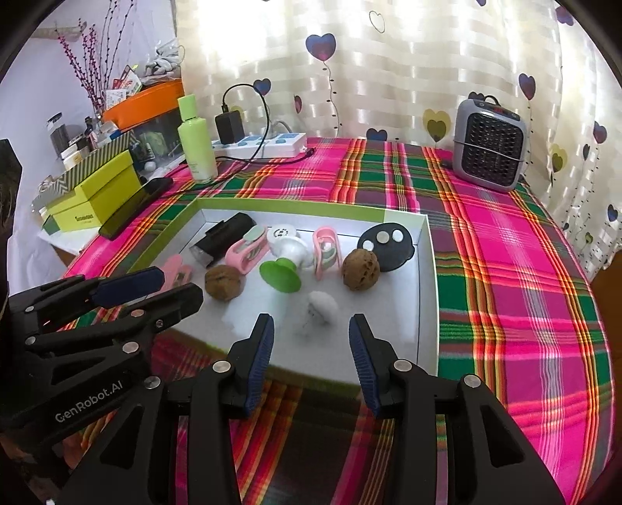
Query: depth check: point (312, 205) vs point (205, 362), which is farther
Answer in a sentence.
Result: Measured from the camera, the farther of point (312, 205) and point (205, 362) is point (312, 205).
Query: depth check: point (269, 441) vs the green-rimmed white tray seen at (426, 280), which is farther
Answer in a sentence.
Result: Measured from the camera, the farther of point (269, 441) and the green-rimmed white tray seen at (426, 280) is the green-rimmed white tray seen at (426, 280).
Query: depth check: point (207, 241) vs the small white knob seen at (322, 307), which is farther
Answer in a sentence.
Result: Measured from the camera, the farther of point (207, 241) and the small white knob seen at (322, 307) is point (207, 241).
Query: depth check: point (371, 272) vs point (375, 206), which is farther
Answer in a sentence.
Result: Measured from the camera, the farther of point (371, 272) and point (375, 206) is point (375, 206).
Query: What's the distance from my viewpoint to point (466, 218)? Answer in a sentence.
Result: The camera sees point (466, 218) at a depth of 232 millimetres.
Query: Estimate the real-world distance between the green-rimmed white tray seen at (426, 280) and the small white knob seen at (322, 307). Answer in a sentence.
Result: The distance separating the green-rimmed white tray seen at (426, 280) and the small white knob seen at (322, 307) is roughly 78 millimetres.
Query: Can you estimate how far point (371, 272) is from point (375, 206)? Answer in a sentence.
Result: Going straight from point (375, 206) to point (371, 272) covers 119 millimetres.
